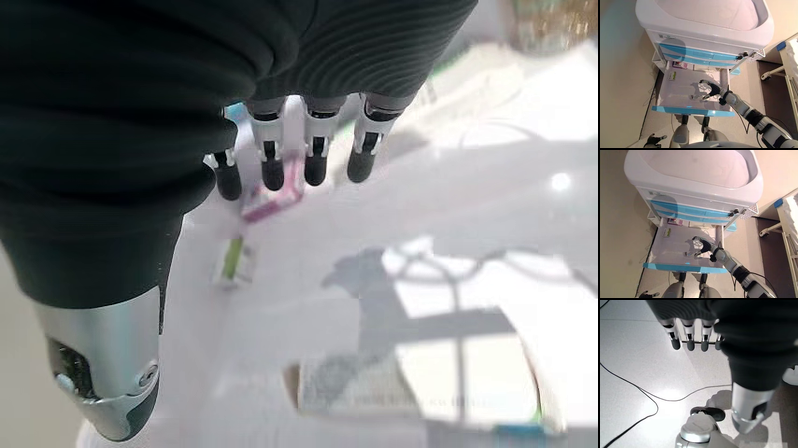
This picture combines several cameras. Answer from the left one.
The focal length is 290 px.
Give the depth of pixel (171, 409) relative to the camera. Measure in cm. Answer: roughly 25.6 centimetres
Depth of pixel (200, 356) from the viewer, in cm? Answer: roughly 27.8 centimetres
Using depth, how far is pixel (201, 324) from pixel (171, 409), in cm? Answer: roughly 7.4 centimetres
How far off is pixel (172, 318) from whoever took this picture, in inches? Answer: roughly 11.7 inches
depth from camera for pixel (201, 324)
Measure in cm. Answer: roughly 29.3 centimetres
